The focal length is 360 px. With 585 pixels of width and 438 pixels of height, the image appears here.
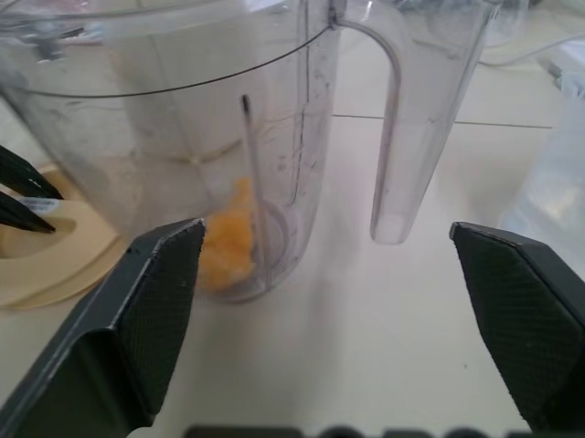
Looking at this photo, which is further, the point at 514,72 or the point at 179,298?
the point at 514,72

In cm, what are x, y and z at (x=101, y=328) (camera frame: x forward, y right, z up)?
(5.5, -2.9, -1.7)

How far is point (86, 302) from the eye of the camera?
0.198 ft

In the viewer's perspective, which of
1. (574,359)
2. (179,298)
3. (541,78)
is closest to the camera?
(574,359)

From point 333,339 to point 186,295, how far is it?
4.78 inches

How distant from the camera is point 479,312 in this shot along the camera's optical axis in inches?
3.41

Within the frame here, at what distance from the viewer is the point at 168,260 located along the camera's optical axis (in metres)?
0.074

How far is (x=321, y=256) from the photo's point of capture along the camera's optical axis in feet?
0.732

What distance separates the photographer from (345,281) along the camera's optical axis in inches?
8.28

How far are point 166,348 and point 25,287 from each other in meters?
0.192

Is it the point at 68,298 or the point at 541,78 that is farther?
the point at 541,78

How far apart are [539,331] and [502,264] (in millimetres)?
16

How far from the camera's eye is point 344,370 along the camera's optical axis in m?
0.176

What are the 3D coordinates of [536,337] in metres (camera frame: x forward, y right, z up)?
(0.066, 0.046, -0.022)

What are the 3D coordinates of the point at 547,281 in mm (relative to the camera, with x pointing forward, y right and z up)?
(65, 47, -12)

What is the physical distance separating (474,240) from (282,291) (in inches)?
5.26

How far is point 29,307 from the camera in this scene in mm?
215

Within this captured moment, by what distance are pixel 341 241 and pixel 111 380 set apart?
0.600ft

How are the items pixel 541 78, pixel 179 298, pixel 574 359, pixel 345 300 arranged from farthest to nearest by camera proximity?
1. pixel 541 78
2. pixel 345 300
3. pixel 179 298
4. pixel 574 359

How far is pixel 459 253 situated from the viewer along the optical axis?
99 mm

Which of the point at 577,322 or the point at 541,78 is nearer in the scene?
the point at 577,322

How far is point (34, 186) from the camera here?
24.8cm
